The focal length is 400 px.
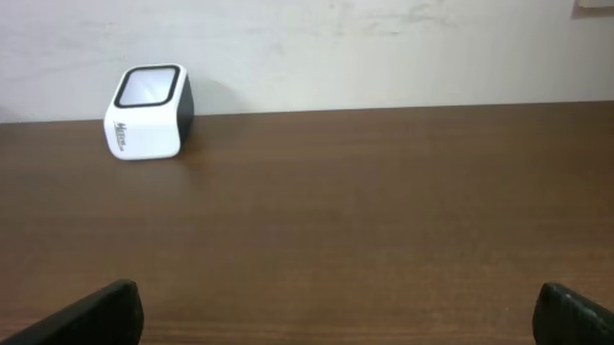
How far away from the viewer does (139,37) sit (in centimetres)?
59.1

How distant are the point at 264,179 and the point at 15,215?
26.3 cm

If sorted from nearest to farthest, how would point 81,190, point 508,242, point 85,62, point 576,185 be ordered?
1. point 508,242
2. point 576,185
3. point 81,190
4. point 85,62

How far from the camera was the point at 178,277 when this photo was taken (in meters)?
0.350

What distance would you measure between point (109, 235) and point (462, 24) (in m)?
0.509

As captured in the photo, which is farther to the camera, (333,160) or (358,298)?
(333,160)

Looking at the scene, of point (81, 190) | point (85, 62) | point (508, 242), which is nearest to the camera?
point (508, 242)

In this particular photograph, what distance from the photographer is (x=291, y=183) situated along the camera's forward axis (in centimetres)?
46.3

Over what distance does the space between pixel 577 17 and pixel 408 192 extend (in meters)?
0.370

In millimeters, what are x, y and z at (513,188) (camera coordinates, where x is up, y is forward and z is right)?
(-17, 422, 225)

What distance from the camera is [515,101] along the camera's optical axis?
60.0 cm

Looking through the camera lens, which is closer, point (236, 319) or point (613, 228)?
point (236, 319)

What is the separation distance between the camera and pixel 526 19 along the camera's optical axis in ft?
1.742

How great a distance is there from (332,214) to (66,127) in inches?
18.81

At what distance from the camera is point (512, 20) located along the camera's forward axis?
21.01 inches

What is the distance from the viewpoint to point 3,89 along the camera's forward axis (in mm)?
652

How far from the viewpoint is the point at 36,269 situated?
37.3cm

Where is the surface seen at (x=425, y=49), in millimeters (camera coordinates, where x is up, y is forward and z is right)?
(179, 566, 173)

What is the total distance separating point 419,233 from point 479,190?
0.338 feet

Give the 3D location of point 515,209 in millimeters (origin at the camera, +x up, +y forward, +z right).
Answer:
(-37, 393, 210)

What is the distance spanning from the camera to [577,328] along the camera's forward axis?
76 mm

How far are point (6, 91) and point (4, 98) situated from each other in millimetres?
15

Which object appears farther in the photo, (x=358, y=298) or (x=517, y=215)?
(x=517, y=215)
